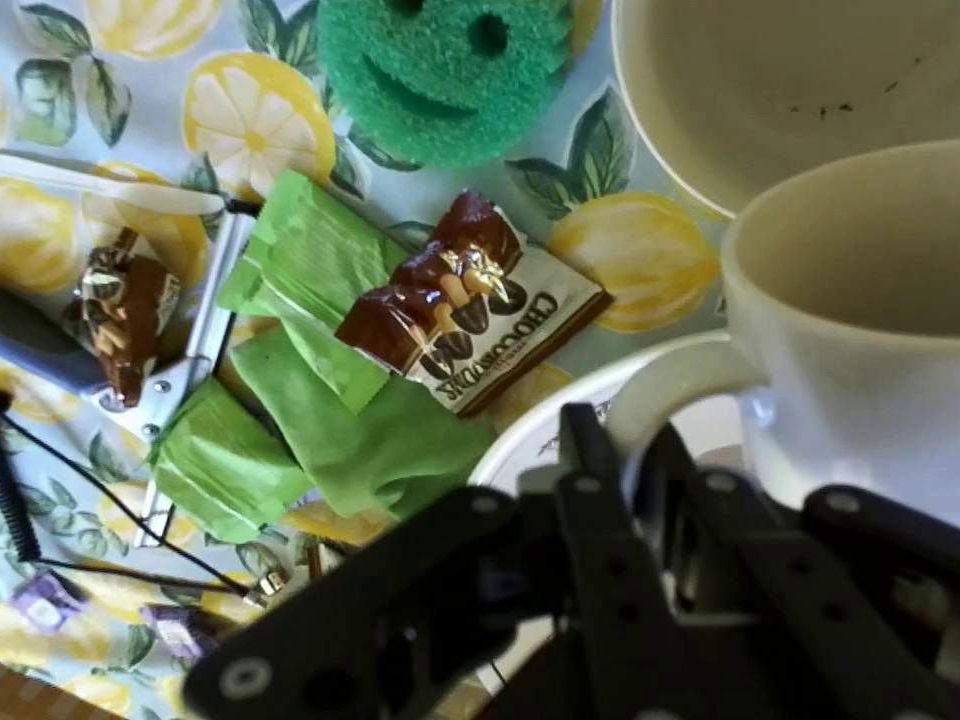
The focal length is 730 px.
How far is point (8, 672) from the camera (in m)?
1.115
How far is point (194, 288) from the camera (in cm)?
40.8
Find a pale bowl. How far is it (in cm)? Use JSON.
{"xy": [691, 111], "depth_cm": 26.6}
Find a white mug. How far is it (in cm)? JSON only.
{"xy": [923, 440], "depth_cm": 12.6}
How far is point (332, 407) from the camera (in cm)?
39.2
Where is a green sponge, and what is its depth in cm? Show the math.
Location: (442, 91)
Endpoints: (328, 84), (558, 84)
Size in the image = 558 − 328 = 230 px
Physical size ≈ 9.4 cm
Depth = focal length × physical size / size in the image = 730 × 9.4 / 230 = 29.8 cm
